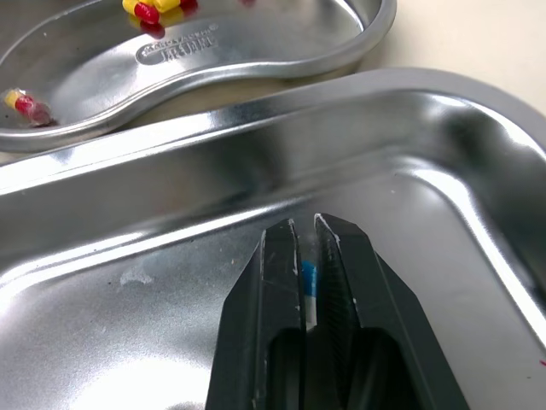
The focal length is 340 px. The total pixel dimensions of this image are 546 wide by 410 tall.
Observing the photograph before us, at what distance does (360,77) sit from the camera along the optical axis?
108 mm

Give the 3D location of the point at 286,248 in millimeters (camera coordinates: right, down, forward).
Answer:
(3, 10, 79)

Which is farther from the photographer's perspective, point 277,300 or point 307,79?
point 307,79

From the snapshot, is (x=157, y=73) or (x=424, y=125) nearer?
(x=424, y=125)

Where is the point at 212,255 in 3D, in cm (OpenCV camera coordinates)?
(-1.9, 1.5, 10.5)

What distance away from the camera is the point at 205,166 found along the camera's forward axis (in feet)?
0.334

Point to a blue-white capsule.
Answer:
(307,286)

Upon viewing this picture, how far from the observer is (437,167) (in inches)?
4.48

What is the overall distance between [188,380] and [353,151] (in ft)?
0.281

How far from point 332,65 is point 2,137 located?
0.107m

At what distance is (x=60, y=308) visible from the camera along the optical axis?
9.7cm

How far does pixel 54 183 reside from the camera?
0.300 ft

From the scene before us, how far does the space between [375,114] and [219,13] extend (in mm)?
107

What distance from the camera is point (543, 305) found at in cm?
9.3

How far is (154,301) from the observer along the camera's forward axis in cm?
9.8

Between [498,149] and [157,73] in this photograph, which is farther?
[157,73]

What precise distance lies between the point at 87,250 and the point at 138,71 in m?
0.086

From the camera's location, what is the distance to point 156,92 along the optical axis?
0.106 metres
